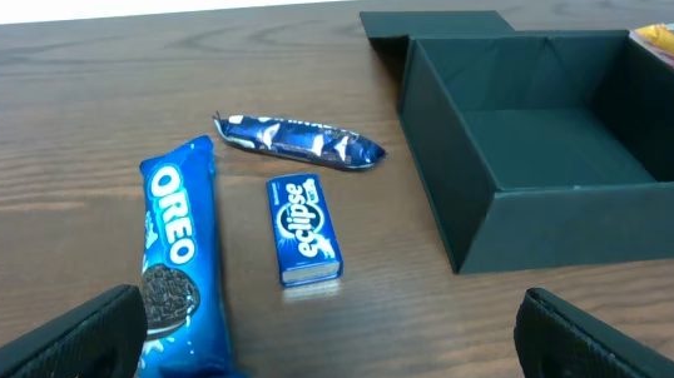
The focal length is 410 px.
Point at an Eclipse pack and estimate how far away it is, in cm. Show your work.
Location: (306, 228)
Endpoints: (274, 233), (331, 224)
Size in pixels = sqrt((331 - 274)^2 + (233 - 224)^2) = 58 px
Actual size: about 3.7 cm
Distance from the camera = focal length * actual size / size in pixels = 410 * 3.7 / 58 = 26.2 cm
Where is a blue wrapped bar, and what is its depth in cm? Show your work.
Location: (301, 142)
Endpoints: (215, 124), (384, 157)
Size in pixels = sqrt((384 - 215)^2 + (157 - 124)^2) = 172 px
Actual size: about 14.1 cm
Distance from the camera = focal length * actual size / size in pixels = 410 * 14.1 / 172 = 33.6 cm
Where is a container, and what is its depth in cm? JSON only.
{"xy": [550, 153], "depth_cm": 35.5}
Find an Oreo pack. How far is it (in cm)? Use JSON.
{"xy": [181, 258], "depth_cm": 22.3}
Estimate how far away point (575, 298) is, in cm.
25.6
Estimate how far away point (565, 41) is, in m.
0.348
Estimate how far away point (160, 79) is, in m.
0.432
